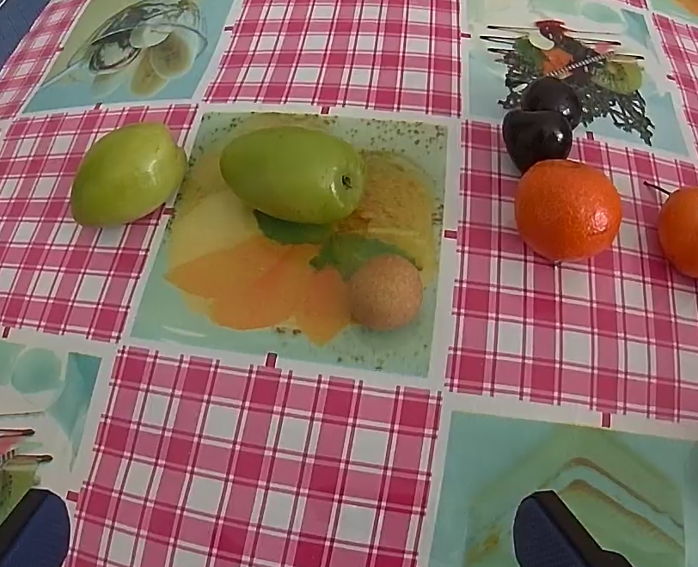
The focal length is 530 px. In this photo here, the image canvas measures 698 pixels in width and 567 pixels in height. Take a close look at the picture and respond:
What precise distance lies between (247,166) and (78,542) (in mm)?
155

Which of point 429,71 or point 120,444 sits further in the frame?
point 429,71

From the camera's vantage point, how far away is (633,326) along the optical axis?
7.23 inches

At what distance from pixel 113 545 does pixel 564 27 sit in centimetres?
33.0

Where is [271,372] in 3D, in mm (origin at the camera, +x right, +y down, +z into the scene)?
(-27, 32, 184)

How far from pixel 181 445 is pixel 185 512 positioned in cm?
2.4

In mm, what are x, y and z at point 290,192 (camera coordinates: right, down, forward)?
(-21, -33, 186)

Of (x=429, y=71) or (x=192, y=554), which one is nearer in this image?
(x=192, y=554)

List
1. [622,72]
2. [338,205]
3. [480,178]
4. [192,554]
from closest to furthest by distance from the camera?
[192,554]
[338,205]
[480,178]
[622,72]

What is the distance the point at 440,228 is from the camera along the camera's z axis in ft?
0.674

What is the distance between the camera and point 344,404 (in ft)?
0.583

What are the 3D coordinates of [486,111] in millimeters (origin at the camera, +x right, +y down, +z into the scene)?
(64, -80, 231)

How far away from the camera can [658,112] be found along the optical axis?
0.752ft

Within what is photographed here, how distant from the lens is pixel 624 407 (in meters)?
0.170

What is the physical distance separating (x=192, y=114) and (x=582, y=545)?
0.236m

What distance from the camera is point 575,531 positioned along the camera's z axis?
8.4 centimetres

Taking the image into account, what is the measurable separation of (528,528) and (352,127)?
18.3 centimetres

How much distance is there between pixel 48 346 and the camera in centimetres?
19.3

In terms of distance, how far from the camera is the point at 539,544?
91 millimetres

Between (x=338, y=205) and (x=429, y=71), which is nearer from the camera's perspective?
(x=338, y=205)

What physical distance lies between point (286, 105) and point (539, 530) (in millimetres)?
208

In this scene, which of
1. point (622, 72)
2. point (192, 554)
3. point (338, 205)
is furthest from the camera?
point (622, 72)

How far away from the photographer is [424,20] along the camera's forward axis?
0.855 feet
